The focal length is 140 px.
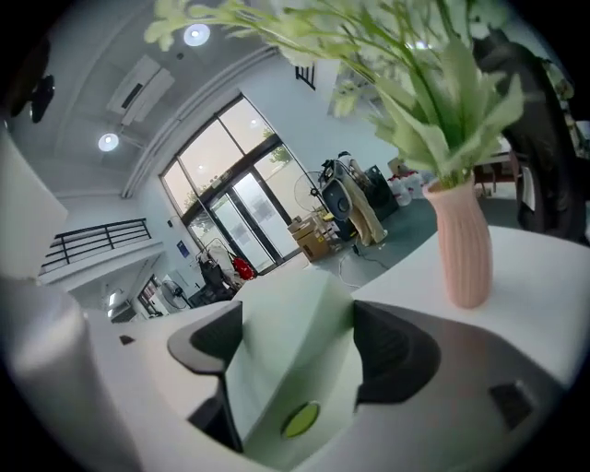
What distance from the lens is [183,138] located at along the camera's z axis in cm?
284.5

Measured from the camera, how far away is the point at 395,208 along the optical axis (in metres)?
2.04

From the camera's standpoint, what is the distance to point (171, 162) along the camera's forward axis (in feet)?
10.28

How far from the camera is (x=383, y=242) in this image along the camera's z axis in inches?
62.46

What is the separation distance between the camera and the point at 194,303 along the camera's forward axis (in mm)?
3244

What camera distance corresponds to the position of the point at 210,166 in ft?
10.24

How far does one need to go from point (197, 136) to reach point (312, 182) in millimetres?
3528

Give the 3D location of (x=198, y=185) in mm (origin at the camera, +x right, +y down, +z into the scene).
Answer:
(-2582, -1259, 3215)

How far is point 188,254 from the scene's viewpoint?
3244mm

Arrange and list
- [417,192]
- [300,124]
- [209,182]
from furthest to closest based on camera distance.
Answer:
1. [209,182]
2. [300,124]
3. [417,192]

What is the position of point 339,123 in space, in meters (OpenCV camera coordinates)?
(0.993, -2.397, 2.501)

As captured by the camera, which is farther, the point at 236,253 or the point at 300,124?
the point at 236,253

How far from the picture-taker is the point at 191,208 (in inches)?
129.26

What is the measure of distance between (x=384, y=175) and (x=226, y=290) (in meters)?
4.04

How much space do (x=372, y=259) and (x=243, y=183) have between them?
3.13 m

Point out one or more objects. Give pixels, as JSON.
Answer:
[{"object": "box", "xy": [295, 369]}, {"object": "pink vase", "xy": [461, 244]}]

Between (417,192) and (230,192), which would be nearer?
(417,192)

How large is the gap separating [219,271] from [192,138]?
378.3cm
